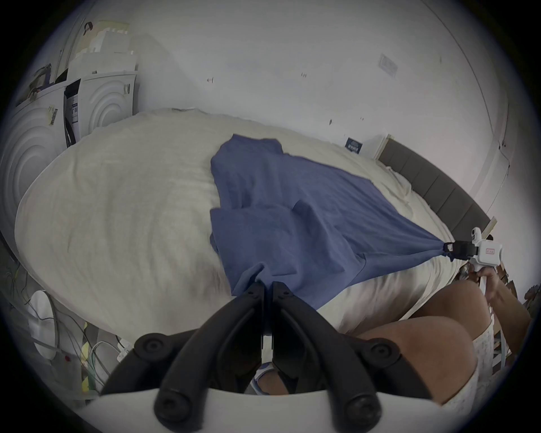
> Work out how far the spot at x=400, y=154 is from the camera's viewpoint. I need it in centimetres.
96
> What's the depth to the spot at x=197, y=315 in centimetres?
13
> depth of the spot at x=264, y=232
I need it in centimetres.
22
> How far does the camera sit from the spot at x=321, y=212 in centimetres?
31
